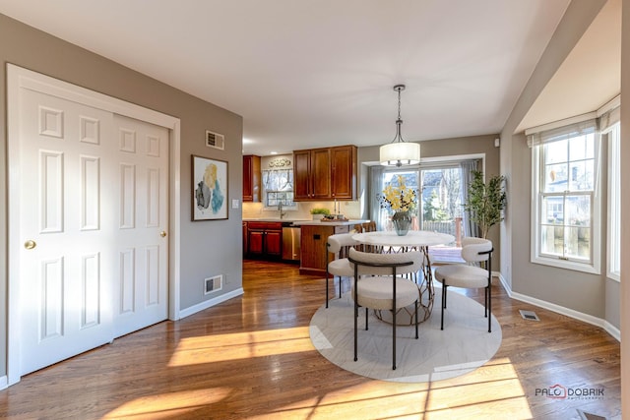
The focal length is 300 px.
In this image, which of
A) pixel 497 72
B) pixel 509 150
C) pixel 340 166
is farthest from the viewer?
pixel 340 166

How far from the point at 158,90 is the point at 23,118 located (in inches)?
45.5

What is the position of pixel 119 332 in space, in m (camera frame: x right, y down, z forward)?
(-1.77, 1.11, 2.73)

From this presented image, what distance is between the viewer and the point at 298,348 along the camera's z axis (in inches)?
99.0

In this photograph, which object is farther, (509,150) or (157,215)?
(509,150)

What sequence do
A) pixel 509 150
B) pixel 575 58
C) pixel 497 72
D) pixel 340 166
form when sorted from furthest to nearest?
pixel 340 166 > pixel 509 150 > pixel 497 72 > pixel 575 58

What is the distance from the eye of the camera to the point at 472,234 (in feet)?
18.0

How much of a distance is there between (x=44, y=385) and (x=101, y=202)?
133 cm

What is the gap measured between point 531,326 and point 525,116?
6.91 ft

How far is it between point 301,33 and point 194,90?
1.56m

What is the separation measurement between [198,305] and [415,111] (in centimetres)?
350

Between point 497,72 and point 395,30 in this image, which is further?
point 497,72

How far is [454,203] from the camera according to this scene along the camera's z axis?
5.78 m

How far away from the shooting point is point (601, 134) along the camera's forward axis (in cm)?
291

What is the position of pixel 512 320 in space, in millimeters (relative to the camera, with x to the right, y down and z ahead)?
(2013, 1124, 3086)

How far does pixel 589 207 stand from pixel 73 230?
15.6ft

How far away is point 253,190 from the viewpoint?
6.99 meters

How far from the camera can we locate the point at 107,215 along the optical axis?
257cm

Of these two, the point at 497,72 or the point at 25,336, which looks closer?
the point at 25,336

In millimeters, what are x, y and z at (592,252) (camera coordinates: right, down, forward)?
(2776, 424, 3031)

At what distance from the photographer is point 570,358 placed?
90.8 inches

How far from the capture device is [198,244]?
3.41 m

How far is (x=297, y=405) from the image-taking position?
1.81m
